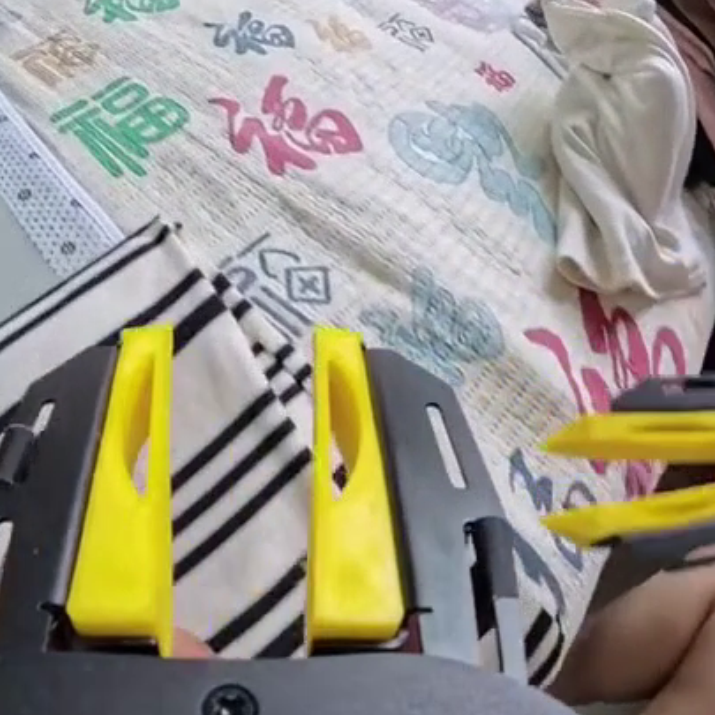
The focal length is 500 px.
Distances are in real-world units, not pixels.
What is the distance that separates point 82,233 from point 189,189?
98 mm

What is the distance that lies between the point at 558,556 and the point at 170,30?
626 mm

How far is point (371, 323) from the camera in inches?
14.59

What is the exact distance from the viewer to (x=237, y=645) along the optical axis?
233 mm

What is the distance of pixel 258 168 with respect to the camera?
39.5 cm

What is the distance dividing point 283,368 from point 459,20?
0.625m

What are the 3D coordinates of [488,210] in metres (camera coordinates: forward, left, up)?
(0.459, -0.128, 0.136)

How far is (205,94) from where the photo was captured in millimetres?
418

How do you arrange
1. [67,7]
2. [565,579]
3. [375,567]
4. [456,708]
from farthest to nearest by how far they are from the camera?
[67,7] → [565,579] → [375,567] → [456,708]

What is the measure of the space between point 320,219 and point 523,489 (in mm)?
260

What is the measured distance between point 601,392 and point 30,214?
49.0 cm

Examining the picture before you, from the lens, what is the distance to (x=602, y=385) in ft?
1.364

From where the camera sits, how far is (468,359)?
1.250ft

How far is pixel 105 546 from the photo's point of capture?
0.215ft

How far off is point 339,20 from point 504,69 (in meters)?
0.230

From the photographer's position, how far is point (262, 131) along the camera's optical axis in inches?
16.42

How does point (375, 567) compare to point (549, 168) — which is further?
point (549, 168)

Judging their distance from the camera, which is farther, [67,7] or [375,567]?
[67,7]

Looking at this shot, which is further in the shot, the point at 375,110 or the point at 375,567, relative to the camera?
the point at 375,110

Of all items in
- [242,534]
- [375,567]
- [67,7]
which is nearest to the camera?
[375,567]

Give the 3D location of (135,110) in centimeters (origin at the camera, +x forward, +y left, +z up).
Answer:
(38.9, 19.8, 23.0)

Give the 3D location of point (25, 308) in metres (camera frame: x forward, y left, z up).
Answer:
(0.278, 0.219, 0.031)

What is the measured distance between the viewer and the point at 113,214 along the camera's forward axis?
1.118 feet
